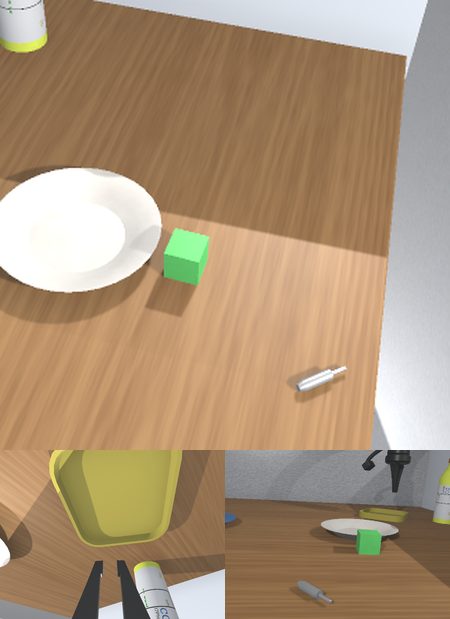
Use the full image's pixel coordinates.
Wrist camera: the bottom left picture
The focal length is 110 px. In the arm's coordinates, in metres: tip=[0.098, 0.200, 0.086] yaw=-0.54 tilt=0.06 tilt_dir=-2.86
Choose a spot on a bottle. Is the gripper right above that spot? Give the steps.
Bottle: at (154, 591)
Spot straight below the gripper: (111, 520)
Error right in the picture ≈ 0.086 m
Error up in the picture ≈ -0.120 m
Picture right, in the arm's axes = (cos(yaw), sin(yaw)) = (cos(-0.54), sin(-0.54)) = (0.858, -0.514)
Picture up, in the arm's axes = (-sin(yaw), cos(yaw)) = (0.514, 0.858)
Move = error right × picture right + error up × picture up = 0.086 × (0.858, -0.514) + (-0.120) × (0.514, 0.858) = (0.012, -0.147) m
Target = tip + move = (0.098, 0.200) + (0.012, -0.147) = (0.110, 0.053) m
Distance to move = √(0.012² + (-0.147)²) = 0.147 m
Lined up (within 0.02 m)? 0.147 ≥ 0.02, so no
